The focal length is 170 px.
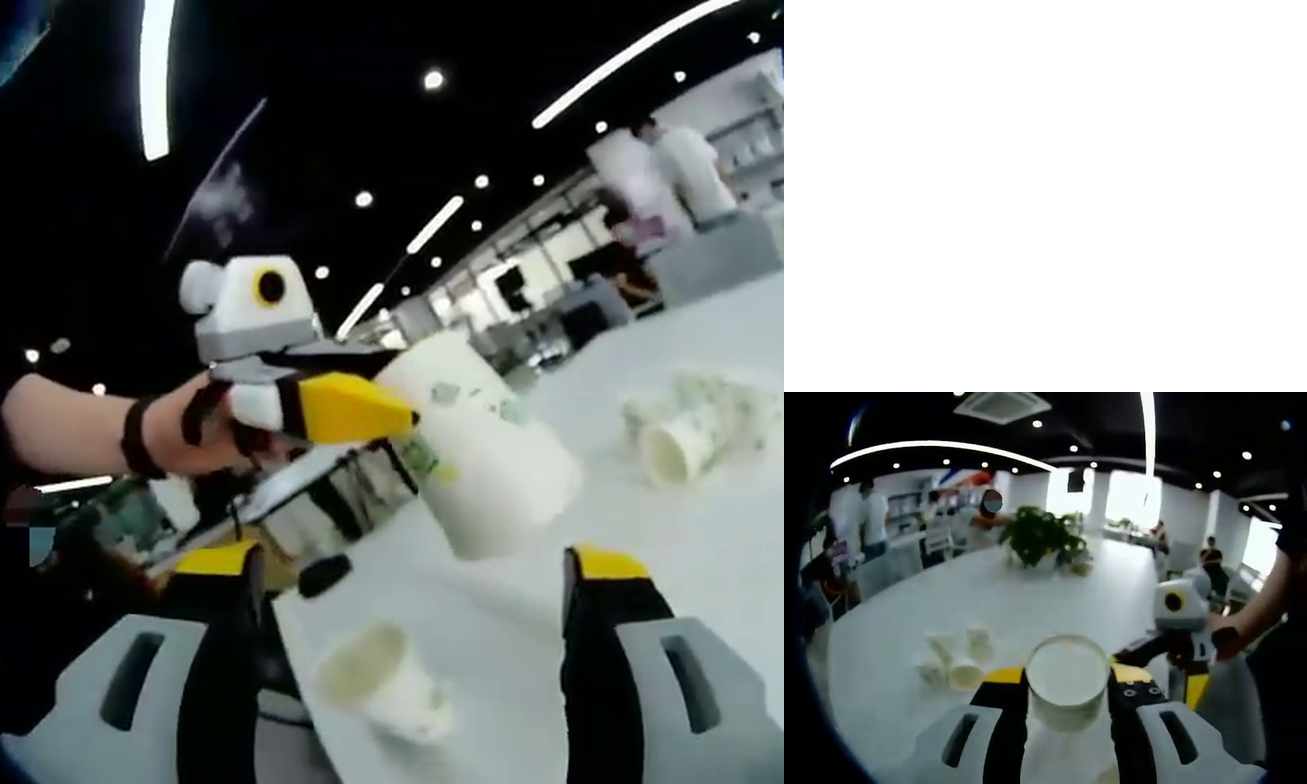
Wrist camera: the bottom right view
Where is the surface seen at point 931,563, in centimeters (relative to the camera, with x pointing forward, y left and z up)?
(213.8, 209.7, 47.3)

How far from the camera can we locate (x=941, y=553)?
2227 mm

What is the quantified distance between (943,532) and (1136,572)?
2736mm

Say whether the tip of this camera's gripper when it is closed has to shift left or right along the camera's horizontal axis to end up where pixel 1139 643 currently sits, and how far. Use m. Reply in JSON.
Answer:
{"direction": "right", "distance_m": 0.105}

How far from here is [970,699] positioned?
0.254 metres

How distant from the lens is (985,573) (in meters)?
0.779

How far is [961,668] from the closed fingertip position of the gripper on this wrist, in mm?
231

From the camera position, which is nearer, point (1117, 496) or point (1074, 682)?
point (1074, 682)

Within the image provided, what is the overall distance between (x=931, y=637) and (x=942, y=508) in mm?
4923

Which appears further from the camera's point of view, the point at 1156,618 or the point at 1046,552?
the point at 1046,552

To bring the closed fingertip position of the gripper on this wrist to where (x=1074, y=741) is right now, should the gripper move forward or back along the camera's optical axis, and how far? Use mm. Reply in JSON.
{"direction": "forward", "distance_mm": 87}

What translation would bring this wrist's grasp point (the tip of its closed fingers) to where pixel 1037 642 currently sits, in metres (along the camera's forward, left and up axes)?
(0.300, 0.061, -0.074)

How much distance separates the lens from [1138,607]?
2.024 feet

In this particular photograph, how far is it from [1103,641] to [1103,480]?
5439mm

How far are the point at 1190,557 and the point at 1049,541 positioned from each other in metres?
2.781

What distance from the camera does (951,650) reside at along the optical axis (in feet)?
0.970

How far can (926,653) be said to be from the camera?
0.238m

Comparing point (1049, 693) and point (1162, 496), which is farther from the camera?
point (1162, 496)

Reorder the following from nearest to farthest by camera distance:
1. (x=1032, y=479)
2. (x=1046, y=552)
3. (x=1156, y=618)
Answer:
(x=1156, y=618) → (x=1046, y=552) → (x=1032, y=479)

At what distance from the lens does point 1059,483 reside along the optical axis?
4886mm

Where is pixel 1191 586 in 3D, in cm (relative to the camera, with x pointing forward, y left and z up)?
(17.5, -16.0, 0.8)

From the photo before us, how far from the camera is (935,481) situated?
120.09 inches

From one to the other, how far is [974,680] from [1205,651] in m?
0.367

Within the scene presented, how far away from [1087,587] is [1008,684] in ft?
2.165

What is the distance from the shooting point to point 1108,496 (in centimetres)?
455.4

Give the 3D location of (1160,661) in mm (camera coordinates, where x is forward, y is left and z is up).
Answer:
(379, -256, -178)

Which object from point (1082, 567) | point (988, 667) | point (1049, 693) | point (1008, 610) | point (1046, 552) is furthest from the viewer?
point (1082, 567)
